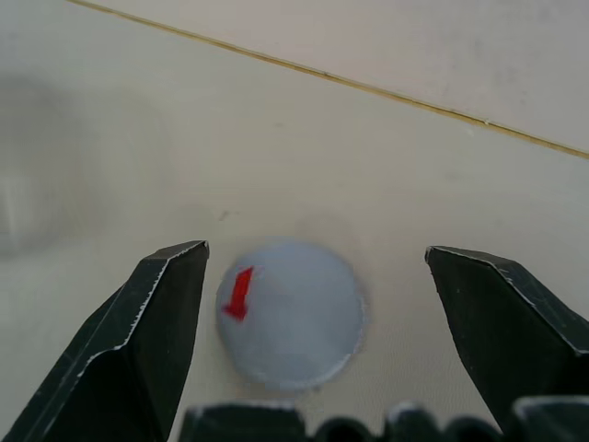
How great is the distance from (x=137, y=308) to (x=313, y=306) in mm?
75

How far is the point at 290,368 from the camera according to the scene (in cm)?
11.6

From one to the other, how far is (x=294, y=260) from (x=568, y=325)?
0.295 ft

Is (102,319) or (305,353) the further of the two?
(305,353)

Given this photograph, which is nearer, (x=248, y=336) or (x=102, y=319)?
(x=102, y=319)

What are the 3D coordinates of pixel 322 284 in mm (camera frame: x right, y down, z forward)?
(12, 23, 132)

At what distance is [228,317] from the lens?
0.123 metres

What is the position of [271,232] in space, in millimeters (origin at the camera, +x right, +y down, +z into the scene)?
(-8, 5, 146)

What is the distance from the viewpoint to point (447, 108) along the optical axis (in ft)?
0.642

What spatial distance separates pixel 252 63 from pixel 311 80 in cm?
3.7

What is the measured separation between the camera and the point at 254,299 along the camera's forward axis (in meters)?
0.127

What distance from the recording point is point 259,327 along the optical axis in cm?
12.1

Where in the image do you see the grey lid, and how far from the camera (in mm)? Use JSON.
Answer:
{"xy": [293, 314], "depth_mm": 125}

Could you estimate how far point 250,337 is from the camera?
119 millimetres

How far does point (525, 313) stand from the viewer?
65mm

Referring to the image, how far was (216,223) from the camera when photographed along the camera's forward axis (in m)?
0.147

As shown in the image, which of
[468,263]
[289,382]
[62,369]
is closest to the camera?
[62,369]

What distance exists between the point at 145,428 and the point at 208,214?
0.094 meters
